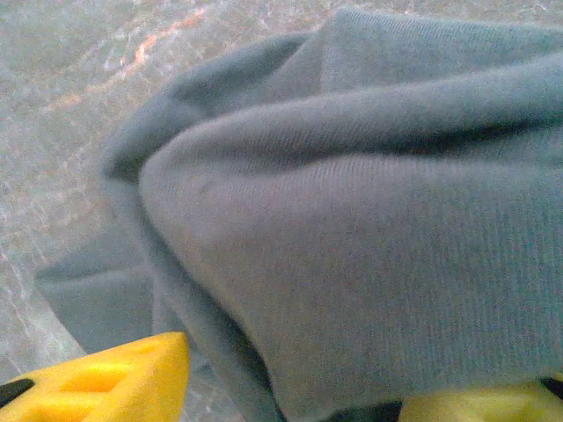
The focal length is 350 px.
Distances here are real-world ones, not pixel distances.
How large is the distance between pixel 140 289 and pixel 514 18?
1.660 ft

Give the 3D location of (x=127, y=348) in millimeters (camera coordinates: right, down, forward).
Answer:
(-35, 32, 80)

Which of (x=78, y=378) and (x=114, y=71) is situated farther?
(x=114, y=71)

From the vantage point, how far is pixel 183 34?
1.088 feet

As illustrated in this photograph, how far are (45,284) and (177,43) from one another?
23.8 cm

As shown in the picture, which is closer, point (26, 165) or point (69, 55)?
point (26, 165)

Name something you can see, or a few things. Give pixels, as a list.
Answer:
- t-shirt (369, 246)

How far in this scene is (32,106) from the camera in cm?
28.3

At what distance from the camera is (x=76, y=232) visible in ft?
0.83

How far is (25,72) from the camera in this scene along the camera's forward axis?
0.29m

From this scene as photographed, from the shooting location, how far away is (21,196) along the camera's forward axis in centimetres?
25.6

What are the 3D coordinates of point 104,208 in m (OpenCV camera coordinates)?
(-0.132, -0.002, 0.262)

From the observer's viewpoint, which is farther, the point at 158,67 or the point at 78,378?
the point at 158,67

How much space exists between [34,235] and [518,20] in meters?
0.55

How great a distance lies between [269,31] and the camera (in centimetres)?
35.0

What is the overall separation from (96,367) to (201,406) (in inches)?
7.23

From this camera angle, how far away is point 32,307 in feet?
0.76

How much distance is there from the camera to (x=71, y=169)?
26.9cm
